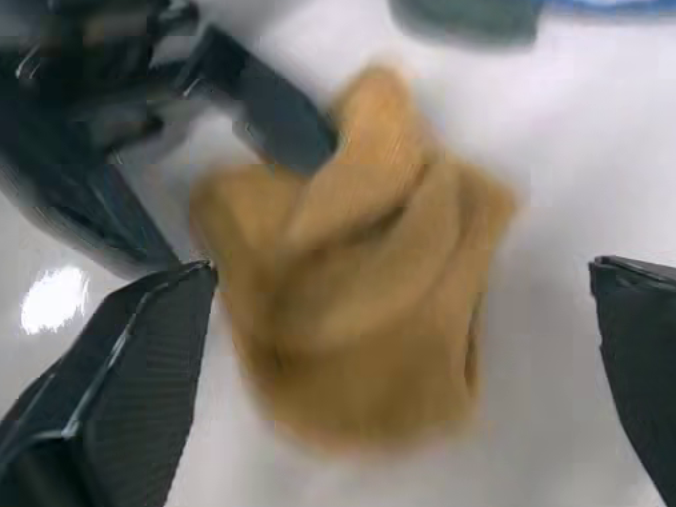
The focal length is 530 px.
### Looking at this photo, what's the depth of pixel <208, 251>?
15.1 cm.

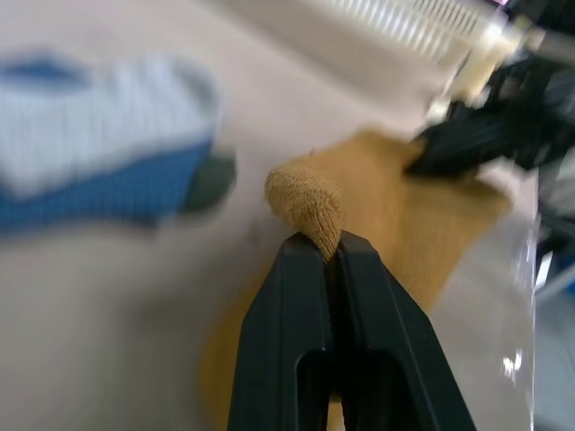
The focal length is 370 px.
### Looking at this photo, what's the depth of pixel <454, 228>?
18.0 cm.

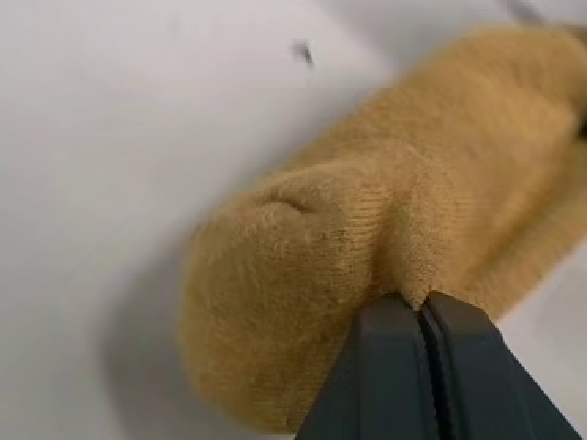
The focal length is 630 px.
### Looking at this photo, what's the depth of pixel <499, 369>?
7.0 cm.

